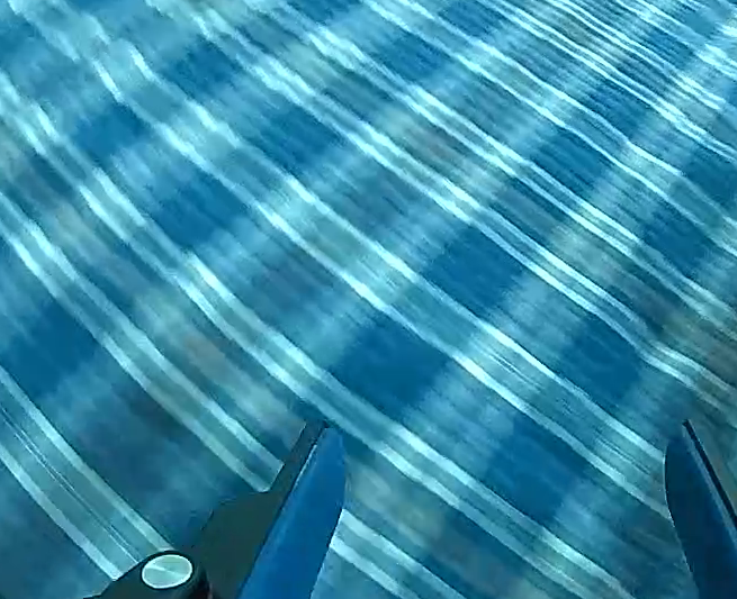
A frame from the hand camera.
Looking through the camera, point (237, 515) is about 9.4 cm away.
Relative to the camera, point (478, 41) sits at a depth of 24.8 cm.
Measured from the camera, point (241, 208) is 19.3 cm away.
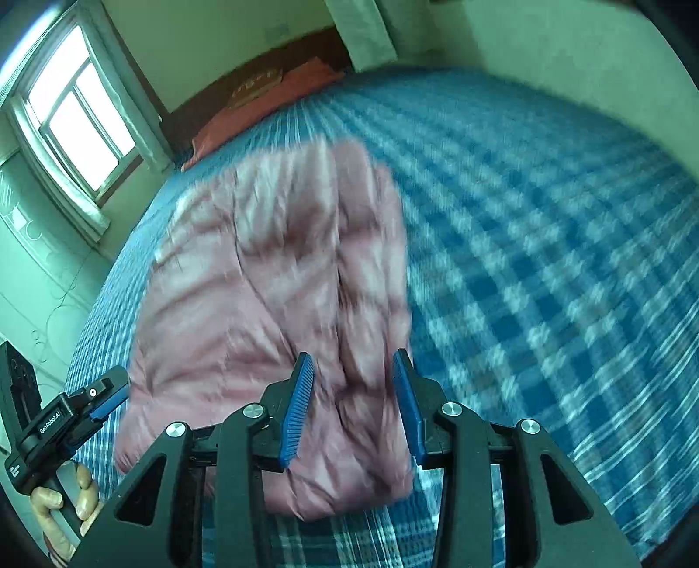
Looking through the camera, point (413, 441) is about 6.9 cm away.
Relative to the camera, point (406, 173) sits at a depth of 30.5 cm.
Measured from the camera, point (263, 108) is 108.1 cm away.
